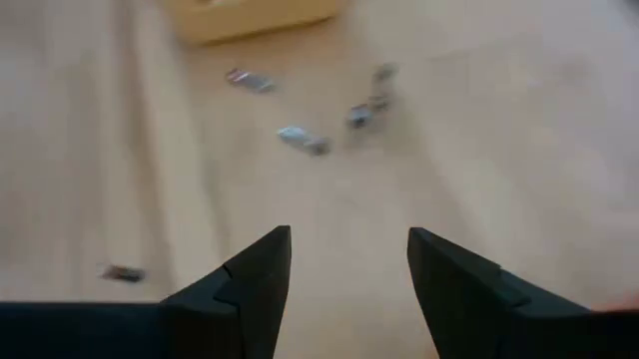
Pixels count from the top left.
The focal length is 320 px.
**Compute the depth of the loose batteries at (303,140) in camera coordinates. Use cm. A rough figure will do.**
28 cm

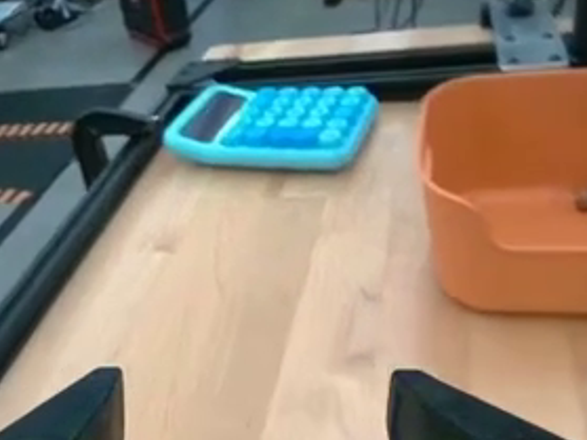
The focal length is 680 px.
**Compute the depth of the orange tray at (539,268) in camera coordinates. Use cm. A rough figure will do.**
34 cm

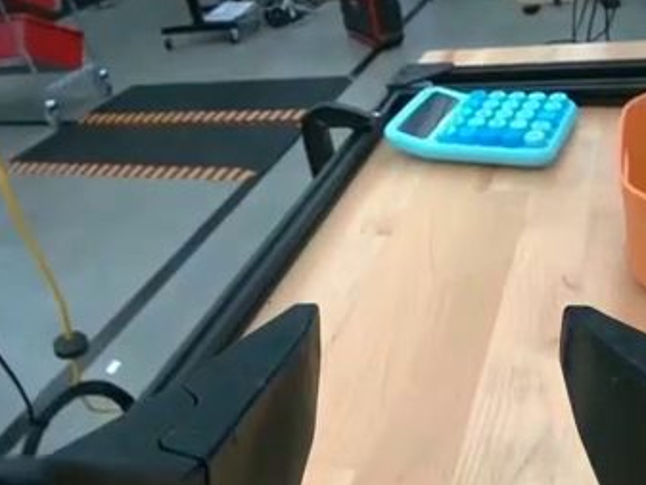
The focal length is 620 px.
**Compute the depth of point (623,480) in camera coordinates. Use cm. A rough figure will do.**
8 cm

